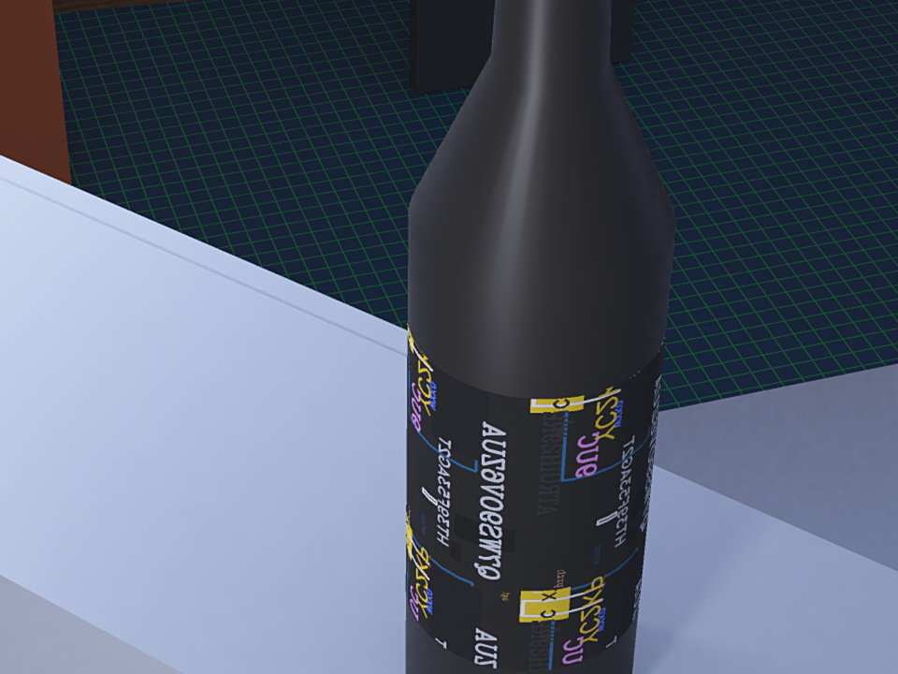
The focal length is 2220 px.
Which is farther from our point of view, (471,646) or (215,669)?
(215,669)

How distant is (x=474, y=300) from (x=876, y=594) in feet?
0.795

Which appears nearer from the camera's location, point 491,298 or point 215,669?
point 491,298

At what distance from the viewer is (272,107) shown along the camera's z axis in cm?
361.1

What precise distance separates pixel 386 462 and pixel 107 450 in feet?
0.343

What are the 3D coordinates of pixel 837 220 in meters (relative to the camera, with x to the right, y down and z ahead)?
(0.592, -0.177, 3.387)

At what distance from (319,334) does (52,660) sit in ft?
0.577

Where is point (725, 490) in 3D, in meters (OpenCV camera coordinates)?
(0.197, 0.110, 1.586)

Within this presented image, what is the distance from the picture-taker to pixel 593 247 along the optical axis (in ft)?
1.964

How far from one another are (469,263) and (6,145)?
9.235ft

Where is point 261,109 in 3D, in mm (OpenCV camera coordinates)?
(-304, -368, 3604)

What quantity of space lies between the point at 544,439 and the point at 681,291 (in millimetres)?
2628

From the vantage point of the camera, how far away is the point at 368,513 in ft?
2.638

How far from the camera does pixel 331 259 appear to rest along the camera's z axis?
3.286 meters

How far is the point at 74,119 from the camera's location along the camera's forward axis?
3573mm

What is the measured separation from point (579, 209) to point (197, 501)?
0.868 ft

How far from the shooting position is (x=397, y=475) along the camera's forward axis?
82.1 centimetres

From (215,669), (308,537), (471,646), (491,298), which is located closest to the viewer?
(491,298)

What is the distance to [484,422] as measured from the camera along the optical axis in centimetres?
63.2

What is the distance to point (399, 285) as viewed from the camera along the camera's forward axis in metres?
3.240

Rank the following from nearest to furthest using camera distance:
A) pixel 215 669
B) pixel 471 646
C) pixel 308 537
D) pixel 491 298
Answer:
pixel 491 298
pixel 471 646
pixel 215 669
pixel 308 537

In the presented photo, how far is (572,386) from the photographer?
620 mm
